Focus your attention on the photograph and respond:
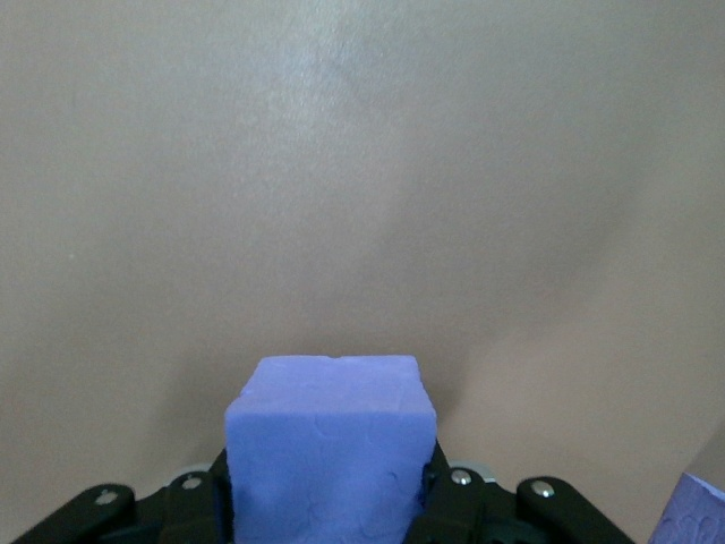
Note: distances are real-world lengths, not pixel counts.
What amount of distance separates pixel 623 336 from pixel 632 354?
0.011m

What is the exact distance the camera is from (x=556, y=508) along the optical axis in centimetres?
9.9

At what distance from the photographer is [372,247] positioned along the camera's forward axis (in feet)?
0.652

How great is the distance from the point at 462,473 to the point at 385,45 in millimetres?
174

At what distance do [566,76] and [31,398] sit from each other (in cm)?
28.0

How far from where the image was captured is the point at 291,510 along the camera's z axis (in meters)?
0.122

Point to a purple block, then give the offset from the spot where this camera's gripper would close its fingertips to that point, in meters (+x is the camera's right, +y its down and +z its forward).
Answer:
[331, 448], offset (0.002, -0.012, -0.044)

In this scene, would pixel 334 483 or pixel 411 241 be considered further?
pixel 411 241

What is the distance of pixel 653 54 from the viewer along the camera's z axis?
20.8 centimetres

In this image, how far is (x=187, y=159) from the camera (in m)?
0.188

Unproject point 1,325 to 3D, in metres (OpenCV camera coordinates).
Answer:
(-0.153, 0.022, 0.183)

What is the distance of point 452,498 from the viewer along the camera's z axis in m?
0.105

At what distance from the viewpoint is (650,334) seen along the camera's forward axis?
217mm

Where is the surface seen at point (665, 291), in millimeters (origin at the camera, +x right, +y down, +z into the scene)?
(150, 9, 216)

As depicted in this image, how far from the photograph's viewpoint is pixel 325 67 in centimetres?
19.2

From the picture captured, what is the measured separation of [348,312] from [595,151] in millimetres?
140

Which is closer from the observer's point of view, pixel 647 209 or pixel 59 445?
pixel 59 445

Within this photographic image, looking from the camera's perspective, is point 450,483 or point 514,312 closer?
point 450,483
